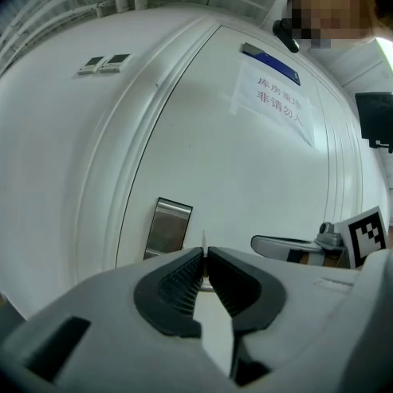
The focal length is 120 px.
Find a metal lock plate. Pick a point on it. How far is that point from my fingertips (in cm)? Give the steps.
Where the fingertips would meet: pixel (207, 247), depth ≈ 11.0 cm
Metal lock plate: pixel (167, 228), depth ≈ 22.0 cm
Forward = object depth - fingertip depth = 22.0 - 11.0 = 11.0 cm
Right of the fingertips ≈ -6.9 cm
Down from the fingertips ≈ 1.5 cm
Straight-line distance = √(forward² + right² + down²) = √(11.0² + (-6.9)² + 1.5²) = 13.1 cm
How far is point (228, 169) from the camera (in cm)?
25.3
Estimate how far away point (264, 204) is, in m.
0.260
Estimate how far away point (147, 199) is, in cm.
22.6
